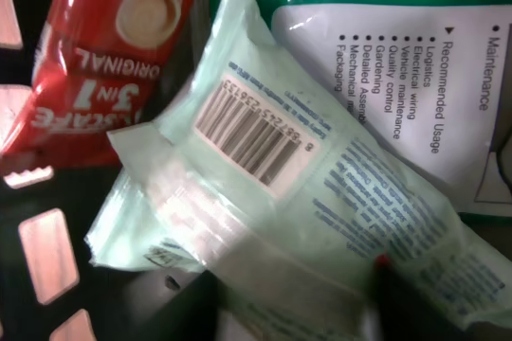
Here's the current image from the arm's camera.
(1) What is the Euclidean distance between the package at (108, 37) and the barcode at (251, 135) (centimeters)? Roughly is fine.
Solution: 4
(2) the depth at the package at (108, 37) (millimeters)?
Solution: 71
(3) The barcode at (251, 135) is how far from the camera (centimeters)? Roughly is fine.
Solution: 8
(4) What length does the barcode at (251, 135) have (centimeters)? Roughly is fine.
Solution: 3
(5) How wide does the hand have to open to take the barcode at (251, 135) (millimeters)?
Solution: 15
